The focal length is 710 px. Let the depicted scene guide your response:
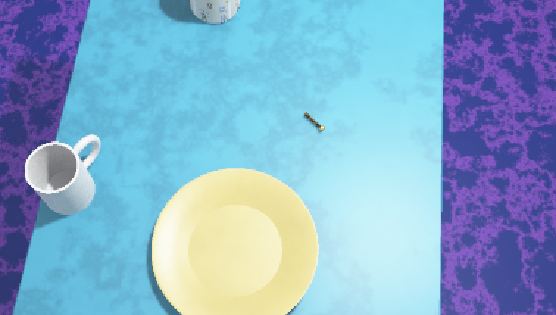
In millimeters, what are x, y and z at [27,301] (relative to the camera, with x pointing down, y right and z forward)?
(178, -311, 878)

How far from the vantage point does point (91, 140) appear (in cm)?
88.8

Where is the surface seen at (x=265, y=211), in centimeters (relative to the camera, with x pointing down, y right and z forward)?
(6.9, -1.7, 92.3)

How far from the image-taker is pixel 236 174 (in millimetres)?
928

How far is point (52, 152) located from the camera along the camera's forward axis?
34.80 inches

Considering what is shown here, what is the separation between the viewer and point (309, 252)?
0.892 meters

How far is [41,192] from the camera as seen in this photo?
2.760 ft

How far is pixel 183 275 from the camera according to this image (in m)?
0.885

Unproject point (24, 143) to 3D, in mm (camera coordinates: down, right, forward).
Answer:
(-38, -697, 1932)

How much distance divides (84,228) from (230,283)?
20.2 cm

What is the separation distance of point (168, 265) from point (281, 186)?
0.575 ft

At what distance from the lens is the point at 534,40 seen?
6.852 feet

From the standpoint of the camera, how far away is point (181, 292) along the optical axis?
2.864ft

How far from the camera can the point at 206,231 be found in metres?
0.912
